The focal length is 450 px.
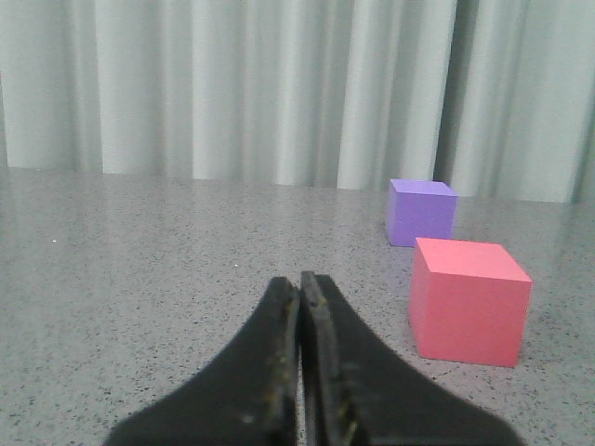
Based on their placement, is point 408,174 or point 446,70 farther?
point 408,174

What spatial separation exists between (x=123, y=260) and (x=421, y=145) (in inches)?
18.55

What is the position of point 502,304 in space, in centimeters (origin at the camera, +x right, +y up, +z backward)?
(12.4, -6.2, -27.9)

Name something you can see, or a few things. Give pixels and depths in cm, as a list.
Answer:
- purple cube [421,213]: 47.3 cm
- red-pink cube [467,300]: 28.1 cm

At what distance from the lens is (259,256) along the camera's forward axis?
0.439 m

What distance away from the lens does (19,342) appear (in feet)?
0.952

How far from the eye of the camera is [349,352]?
0.258ft

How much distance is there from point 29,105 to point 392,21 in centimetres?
56.6

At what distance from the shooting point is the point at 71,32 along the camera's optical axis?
0.697m

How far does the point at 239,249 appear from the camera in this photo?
17.89 inches

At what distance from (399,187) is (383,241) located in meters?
0.061

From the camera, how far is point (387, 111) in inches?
28.02

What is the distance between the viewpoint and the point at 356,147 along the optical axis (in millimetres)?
701

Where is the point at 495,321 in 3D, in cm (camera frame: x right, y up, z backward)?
(12.2, -7.3, -28.3)

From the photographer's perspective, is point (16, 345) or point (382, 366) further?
point (16, 345)

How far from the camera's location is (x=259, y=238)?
486 millimetres

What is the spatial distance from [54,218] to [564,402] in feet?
1.654

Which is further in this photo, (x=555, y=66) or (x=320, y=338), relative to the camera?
(x=555, y=66)
